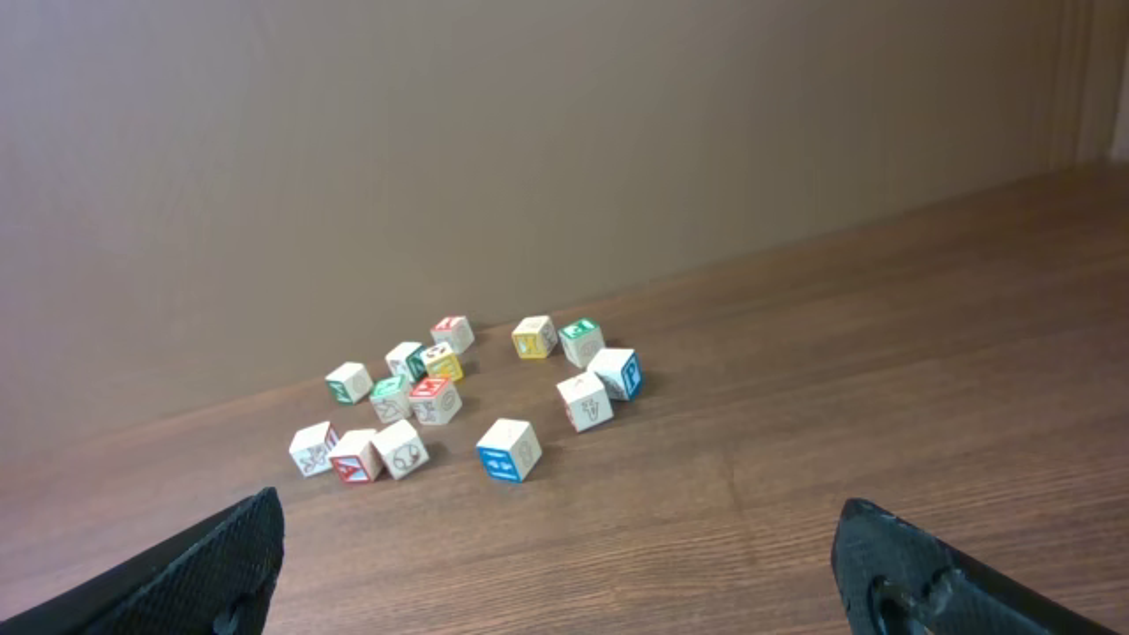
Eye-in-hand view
Before the grasp: does the cream picture cube at (397, 441) fit within a 1.4 centimeters grip aperture? Yes or no?
No
Compute the depth of the cream picture cube at (397, 441) in camera coordinates. Answer in a sentence.
The cream picture cube at (397, 441) sits about 43.7 centimeters away.
